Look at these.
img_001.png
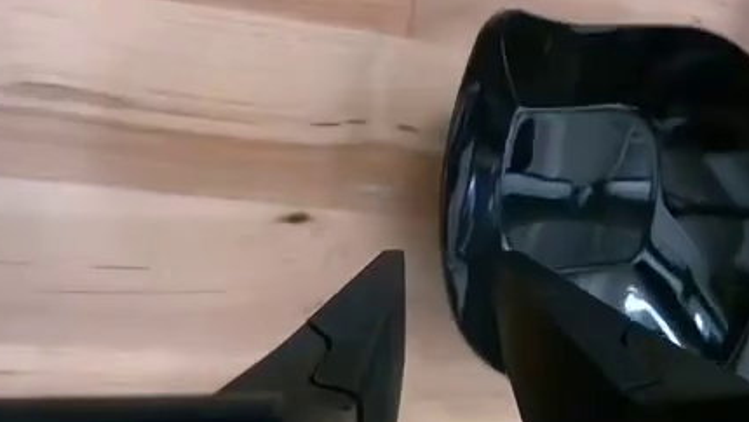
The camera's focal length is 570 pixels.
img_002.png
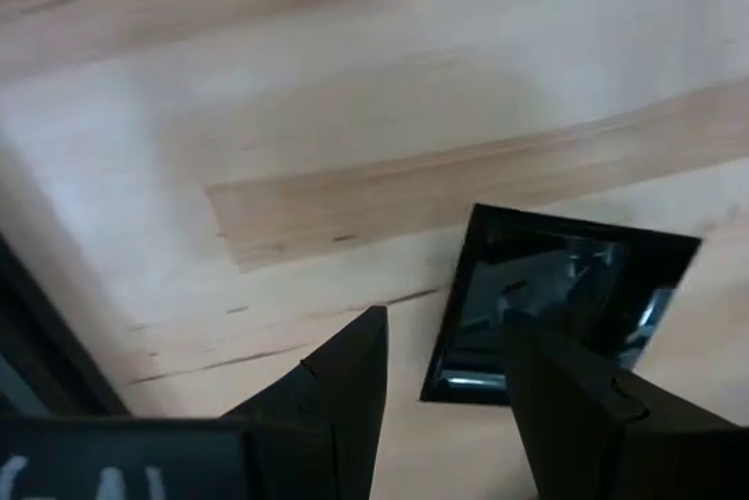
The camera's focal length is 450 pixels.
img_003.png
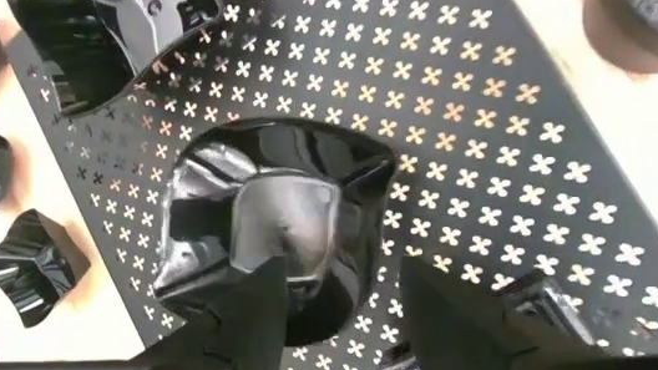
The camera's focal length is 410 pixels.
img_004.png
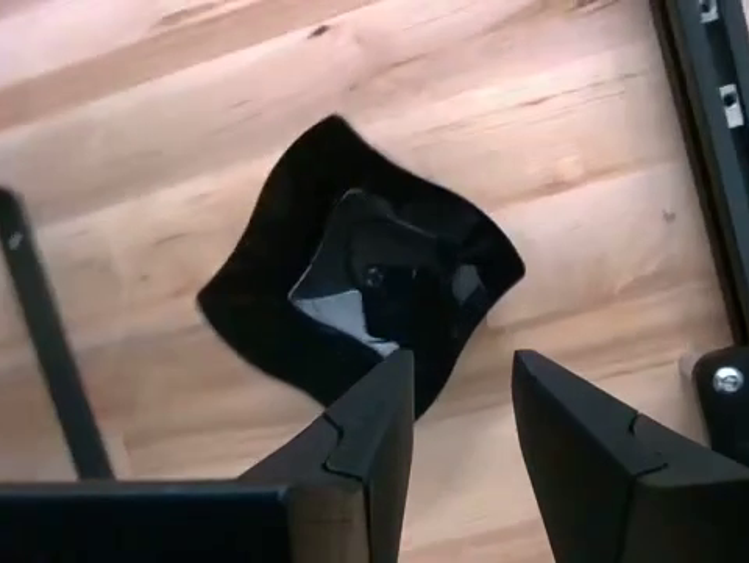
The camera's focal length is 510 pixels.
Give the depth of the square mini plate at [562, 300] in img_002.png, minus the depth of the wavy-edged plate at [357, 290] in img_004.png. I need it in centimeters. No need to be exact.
-7 cm
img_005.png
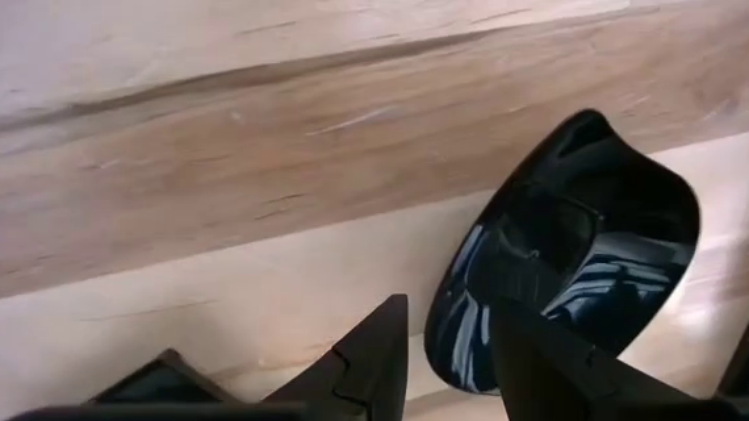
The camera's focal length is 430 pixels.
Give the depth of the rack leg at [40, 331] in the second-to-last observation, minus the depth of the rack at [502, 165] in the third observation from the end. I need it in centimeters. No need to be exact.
8 cm
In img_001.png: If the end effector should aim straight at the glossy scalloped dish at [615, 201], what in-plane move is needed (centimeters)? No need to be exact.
4 cm to the right; 0 cm up
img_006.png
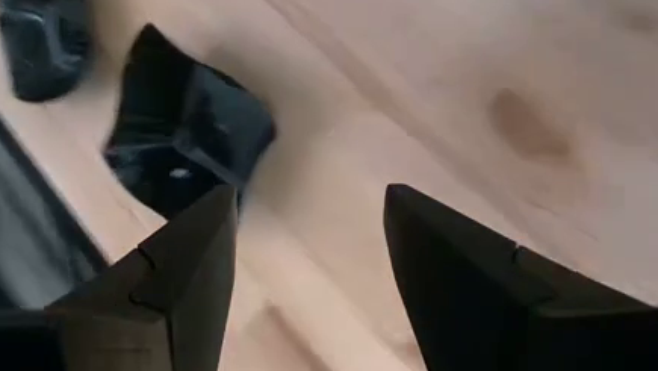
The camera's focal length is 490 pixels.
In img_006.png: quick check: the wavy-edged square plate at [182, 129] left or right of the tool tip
left
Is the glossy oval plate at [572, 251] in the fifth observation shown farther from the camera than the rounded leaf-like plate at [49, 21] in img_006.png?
no
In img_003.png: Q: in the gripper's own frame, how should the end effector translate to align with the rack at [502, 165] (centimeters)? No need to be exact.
6 cm to the right; 2 cm up
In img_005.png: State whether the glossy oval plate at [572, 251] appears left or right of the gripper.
right
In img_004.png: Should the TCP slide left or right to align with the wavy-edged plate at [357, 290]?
left
